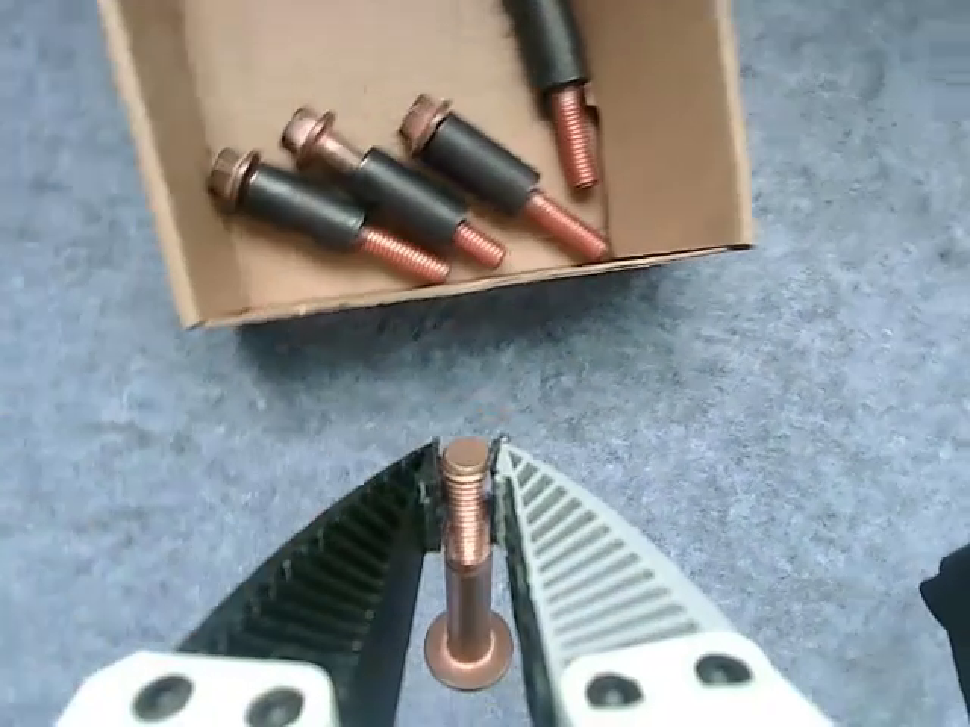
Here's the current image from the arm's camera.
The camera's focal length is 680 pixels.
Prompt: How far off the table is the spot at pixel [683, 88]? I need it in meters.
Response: 0.042m.

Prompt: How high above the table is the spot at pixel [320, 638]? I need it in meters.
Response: 0.149m.

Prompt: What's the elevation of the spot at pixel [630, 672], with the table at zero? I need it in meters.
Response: 0.162m.

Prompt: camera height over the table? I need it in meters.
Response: 0.230m.

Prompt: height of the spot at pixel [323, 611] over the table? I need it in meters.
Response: 0.144m.

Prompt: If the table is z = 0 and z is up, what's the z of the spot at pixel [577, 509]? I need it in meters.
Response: 0.129m.

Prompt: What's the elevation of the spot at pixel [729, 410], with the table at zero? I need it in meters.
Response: 0.000m.

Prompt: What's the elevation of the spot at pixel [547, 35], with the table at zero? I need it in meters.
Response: 0.016m.

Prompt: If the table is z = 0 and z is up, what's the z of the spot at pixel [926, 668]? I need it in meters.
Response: 0.000m.

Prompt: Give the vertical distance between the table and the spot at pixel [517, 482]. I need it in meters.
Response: 0.120m.

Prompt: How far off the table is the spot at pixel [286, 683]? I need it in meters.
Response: 0.161m.

